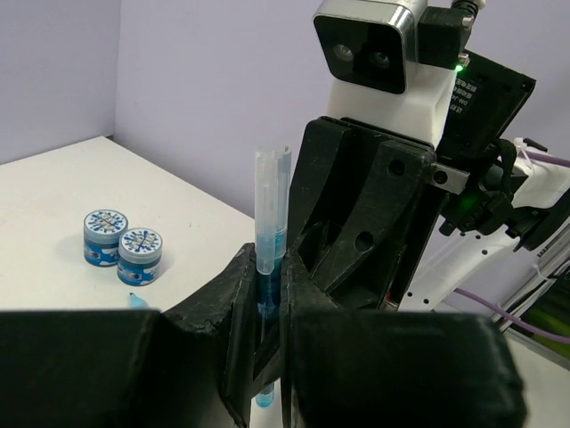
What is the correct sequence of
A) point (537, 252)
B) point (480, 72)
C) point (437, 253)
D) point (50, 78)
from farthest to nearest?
point (50, 78), point (537, 252), point (437, 253), point (480, 72)

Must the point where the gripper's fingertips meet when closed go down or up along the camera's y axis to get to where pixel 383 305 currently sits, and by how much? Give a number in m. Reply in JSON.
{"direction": "down", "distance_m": 0.029}

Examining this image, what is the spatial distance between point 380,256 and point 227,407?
0.376 feet

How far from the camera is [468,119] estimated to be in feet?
0.67

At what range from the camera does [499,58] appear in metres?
0.53

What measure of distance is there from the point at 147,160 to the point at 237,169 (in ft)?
0.87

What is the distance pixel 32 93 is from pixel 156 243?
41.9 centimetres

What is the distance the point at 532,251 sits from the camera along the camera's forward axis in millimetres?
644

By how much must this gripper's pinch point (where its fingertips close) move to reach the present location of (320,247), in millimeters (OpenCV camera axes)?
(24, -1, 30)

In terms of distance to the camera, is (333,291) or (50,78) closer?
(333,291)

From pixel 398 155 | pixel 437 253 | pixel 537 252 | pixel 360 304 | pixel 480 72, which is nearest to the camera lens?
pixel 398 155

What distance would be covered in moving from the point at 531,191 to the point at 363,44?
0.33m

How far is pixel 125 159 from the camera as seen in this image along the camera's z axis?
2.706 ft

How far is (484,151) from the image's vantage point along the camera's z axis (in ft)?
0.71

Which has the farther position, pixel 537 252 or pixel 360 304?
pixel 537 252

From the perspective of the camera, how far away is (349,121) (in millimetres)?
176

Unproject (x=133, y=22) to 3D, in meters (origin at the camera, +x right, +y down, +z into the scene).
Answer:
(-0.331, -0.423, 0.753)

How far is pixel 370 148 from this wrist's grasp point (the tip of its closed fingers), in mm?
69

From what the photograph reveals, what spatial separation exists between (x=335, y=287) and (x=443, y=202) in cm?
6.7

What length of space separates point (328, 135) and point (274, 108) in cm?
58.2

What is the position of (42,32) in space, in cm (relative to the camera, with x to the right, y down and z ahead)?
(-44.0, -33.4, 62.8)

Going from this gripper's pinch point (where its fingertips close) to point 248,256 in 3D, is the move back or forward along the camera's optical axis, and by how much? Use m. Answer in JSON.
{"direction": "back", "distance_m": 0.019}

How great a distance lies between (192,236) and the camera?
689 millimetres

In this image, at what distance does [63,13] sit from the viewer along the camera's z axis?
0.65 metres

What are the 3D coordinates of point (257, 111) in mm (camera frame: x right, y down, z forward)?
(-57, -220, 732)

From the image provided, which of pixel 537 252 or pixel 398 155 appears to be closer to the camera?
pixel 398 155

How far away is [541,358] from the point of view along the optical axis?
0.73 meters
